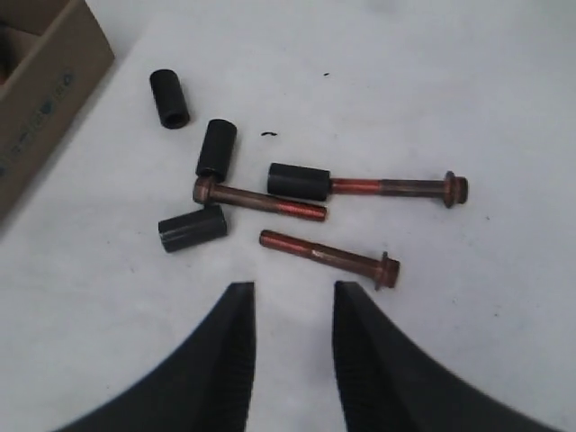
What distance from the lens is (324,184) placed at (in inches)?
9.43

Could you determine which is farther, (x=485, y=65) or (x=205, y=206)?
(x=485, y=65)

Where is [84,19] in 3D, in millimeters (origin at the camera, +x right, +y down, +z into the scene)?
(-117, -101, 256)

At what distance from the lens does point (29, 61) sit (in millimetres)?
230

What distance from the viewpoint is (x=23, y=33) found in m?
0.298

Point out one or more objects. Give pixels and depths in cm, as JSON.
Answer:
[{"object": "loose sleeves", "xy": [191, 228], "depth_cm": 23.0}]

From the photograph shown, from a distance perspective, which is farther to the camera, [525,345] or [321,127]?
[321,127]

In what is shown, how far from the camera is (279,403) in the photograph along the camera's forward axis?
0.210m

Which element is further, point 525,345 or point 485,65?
point 485,65

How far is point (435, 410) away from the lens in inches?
2.47

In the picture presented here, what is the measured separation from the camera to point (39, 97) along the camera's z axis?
24.3 centimetres

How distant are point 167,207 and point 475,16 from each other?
240mm

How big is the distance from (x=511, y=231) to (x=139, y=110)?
0.229m

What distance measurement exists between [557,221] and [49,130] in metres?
0.289

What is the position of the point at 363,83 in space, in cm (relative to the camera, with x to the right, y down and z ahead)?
(4.8, -7.3, 28.5)

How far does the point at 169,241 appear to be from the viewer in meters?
0.227

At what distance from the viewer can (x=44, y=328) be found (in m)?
0.226

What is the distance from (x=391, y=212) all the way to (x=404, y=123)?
0.060 metres
